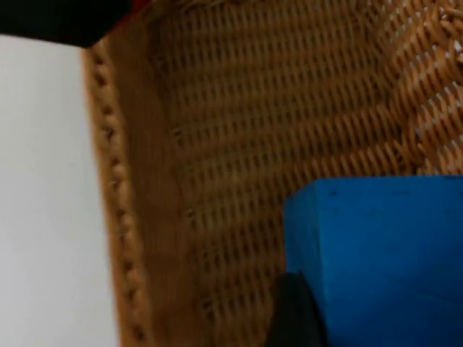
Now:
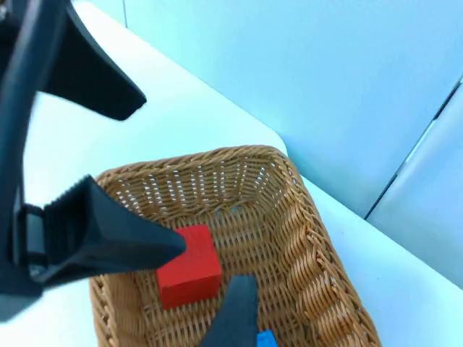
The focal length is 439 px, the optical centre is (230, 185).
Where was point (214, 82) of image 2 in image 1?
out of view
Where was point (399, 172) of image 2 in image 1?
out of view
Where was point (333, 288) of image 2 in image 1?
out of view
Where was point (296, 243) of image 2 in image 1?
[416, 36]
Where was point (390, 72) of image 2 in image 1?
out of view
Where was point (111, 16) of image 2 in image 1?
out of view
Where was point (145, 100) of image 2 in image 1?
out of view
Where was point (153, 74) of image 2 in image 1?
out of view
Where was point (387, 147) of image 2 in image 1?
out of view
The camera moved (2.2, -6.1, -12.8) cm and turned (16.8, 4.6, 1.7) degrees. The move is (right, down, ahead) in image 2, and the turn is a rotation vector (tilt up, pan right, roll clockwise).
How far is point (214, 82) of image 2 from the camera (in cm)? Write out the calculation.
Match in image 1: out of view, so can't triangulate
Estimated depth ≈ 54.7 cm
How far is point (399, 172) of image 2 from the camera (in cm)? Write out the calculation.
Match in image 1: out of view, so can't triangulate
Estimated depth ≈ 43.6 cm
